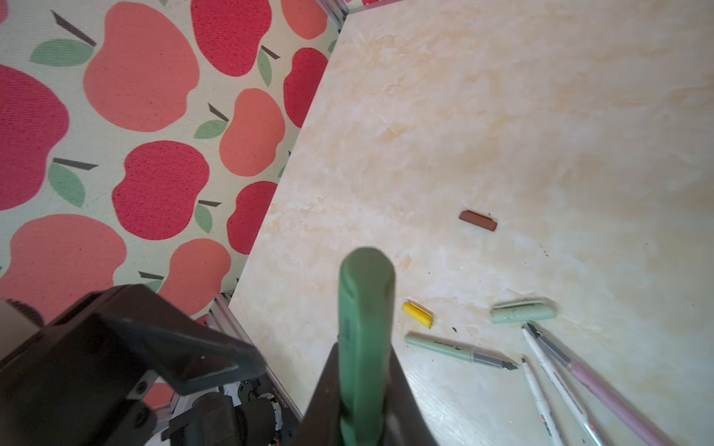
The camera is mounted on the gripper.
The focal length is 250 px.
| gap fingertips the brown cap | 257 mm |
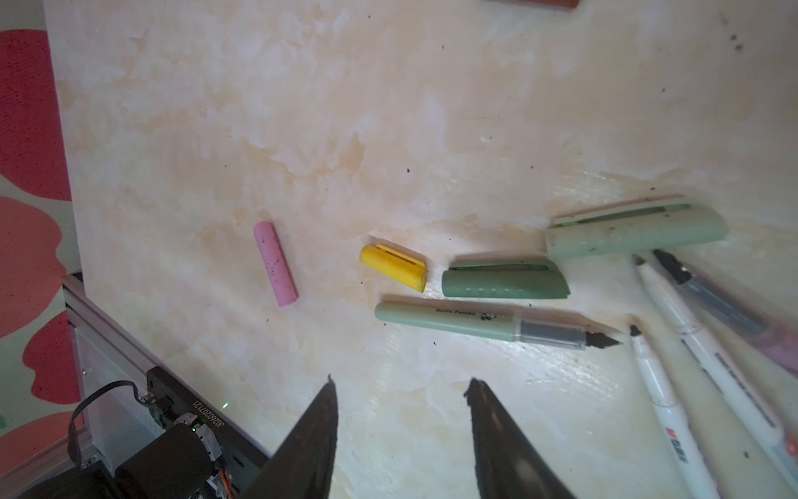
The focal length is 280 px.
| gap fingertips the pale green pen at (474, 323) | 67 mm |
